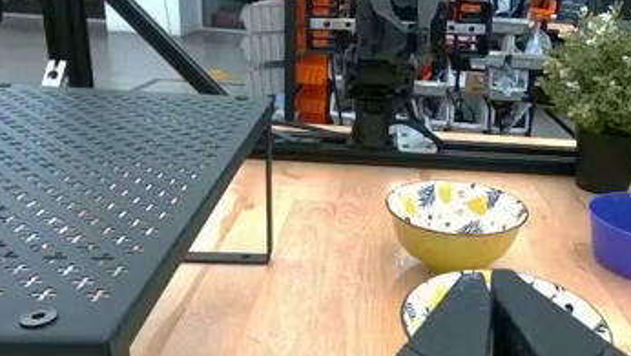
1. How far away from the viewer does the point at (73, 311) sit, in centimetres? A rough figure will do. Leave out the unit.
19
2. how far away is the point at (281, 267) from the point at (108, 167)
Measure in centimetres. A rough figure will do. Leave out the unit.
22
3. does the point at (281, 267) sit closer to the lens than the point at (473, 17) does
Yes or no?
yes
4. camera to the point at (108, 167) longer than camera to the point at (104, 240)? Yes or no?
yes
